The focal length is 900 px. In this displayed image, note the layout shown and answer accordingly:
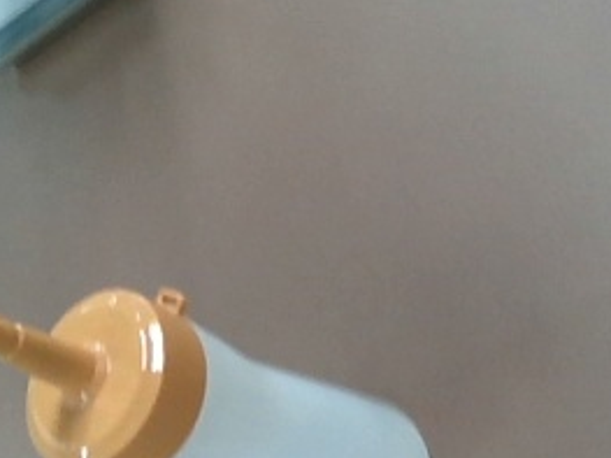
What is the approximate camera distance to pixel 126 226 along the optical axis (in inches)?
20.10

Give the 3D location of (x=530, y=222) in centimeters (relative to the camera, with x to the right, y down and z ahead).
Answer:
(9.3, -0.2, 37.7)

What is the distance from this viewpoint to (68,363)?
238mm

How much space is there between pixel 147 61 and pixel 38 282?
15.2 cm

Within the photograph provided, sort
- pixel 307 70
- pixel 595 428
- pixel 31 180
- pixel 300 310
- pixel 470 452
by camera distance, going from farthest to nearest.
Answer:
1. pixel 31 180
2. pixel 307 70
3. pixel 300 310
4. pixel 470 452
5. pixel 595 428

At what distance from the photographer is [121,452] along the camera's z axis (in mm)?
231

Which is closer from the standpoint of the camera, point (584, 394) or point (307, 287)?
point (584, 394)

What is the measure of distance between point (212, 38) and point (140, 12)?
0.251ft

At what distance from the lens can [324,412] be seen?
1.010ft

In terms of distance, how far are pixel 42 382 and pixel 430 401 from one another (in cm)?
17.6

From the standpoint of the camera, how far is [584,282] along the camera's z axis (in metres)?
0.35

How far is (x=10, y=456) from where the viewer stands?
0.48 metres

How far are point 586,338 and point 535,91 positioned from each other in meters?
0.12

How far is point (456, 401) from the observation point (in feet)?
1.17

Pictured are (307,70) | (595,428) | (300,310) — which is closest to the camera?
(595,428)

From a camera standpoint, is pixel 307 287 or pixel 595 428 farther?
pixel 307 287

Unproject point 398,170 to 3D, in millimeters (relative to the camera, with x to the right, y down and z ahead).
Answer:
(43, -26, 426)

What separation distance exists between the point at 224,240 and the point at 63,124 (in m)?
0.18

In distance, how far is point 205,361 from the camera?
0.827 feet

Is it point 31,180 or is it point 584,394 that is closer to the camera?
point 584,394

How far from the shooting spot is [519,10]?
0.43 metres

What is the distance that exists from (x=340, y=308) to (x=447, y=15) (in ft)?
0.51

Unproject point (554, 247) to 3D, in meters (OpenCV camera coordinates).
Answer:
(0.100, 0.008, 0.366)
